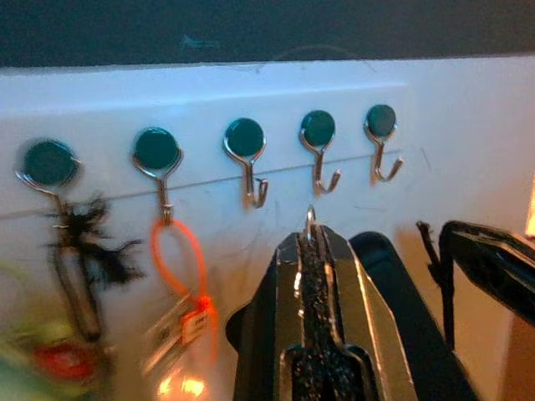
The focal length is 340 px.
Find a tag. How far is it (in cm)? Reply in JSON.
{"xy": [196, 321], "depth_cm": 17.2}
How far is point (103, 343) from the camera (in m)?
0.16
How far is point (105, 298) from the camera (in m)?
0.15
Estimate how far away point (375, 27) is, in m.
0.19
